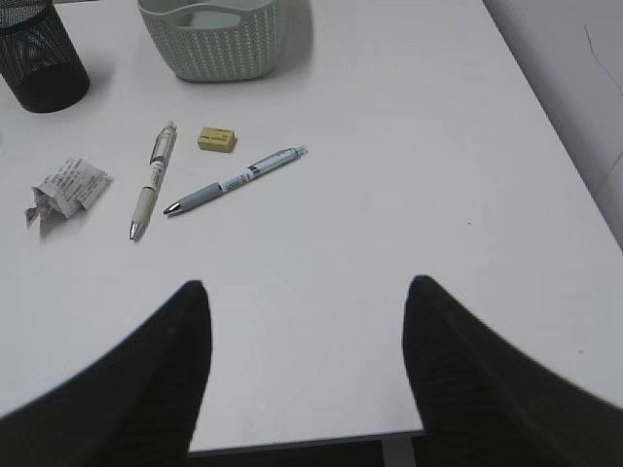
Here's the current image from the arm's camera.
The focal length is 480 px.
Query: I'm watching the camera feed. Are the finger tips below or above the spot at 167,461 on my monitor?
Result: above
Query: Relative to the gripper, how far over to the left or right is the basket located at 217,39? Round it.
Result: 3 in left
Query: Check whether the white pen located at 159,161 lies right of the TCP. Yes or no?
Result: no
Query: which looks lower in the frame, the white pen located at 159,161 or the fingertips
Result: the fingertips
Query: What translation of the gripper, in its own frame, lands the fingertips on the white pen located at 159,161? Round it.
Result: 5 in left, then 3 in down, then 13 in forward
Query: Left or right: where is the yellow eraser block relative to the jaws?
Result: left
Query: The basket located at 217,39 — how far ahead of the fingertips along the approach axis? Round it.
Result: 16 in
